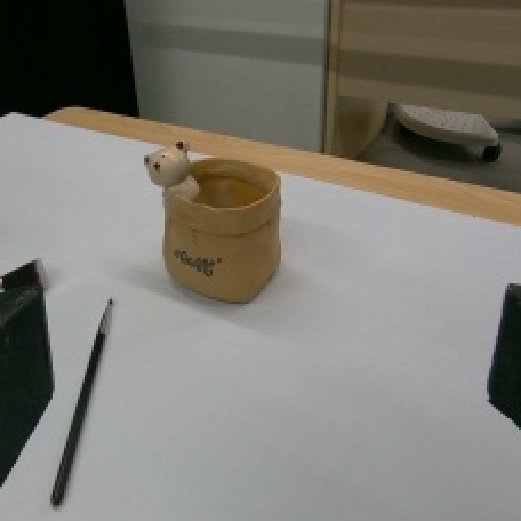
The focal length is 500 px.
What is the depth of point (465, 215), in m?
0.416
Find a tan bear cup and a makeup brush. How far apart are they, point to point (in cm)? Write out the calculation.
Tan bear cup: at (220, 241), depth ≈ 31.2 cm
Makeup brush: at (26, 275), depth ≈ 36.7 cm
Difference in the image plane ≈ 14.6 cm
Depth difference = 36.7 − 31.2 = 5.5 cm
Distance = √(difference in the image plane² + depth difference²) = √(14.6² + 5.5²) = 15.6 cm
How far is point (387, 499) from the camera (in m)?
0.229
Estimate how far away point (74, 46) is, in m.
1.561
